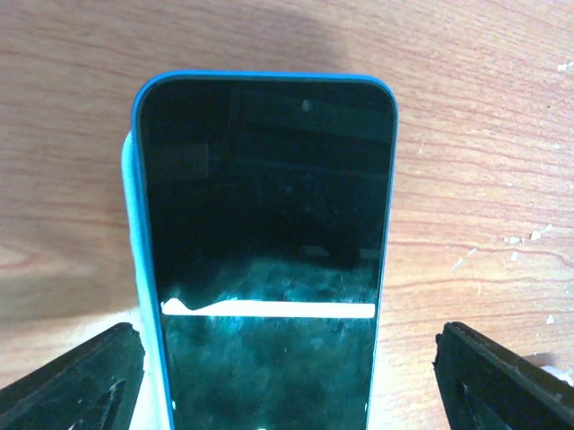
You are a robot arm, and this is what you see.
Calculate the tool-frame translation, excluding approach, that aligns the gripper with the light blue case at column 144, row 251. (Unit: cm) 3.7 to the left and 2.6 up
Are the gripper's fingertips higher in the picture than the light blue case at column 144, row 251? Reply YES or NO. NO
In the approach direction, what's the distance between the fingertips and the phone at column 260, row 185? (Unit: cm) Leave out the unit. 1.6
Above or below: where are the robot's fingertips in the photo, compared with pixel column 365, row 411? above
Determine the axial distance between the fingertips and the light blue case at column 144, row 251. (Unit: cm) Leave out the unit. 0.5
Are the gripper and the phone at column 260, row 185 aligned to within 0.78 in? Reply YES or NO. NO
